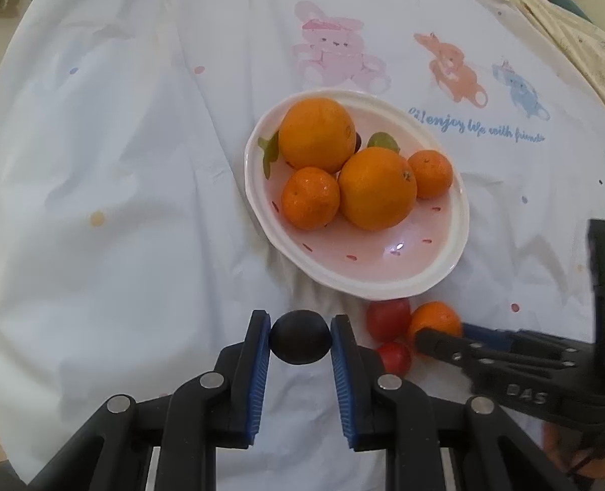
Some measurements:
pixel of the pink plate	column 398, row 269
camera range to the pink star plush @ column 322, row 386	not visible
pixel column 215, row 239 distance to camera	200 mm
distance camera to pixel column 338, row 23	316 mm
